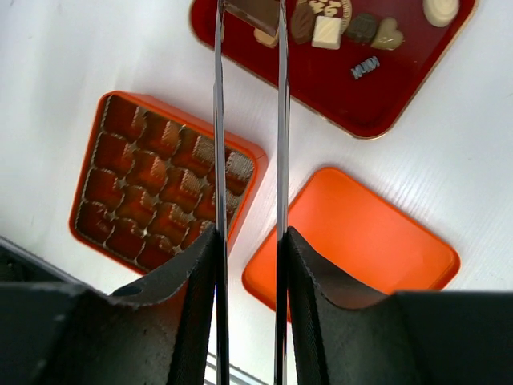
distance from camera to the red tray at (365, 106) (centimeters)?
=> 32.0
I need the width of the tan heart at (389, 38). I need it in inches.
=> 1.0
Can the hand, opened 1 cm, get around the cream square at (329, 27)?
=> No
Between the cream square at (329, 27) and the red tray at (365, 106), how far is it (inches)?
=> 3.3
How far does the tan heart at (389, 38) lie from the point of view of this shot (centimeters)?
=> 29.3
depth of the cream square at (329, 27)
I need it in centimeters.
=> 29.7
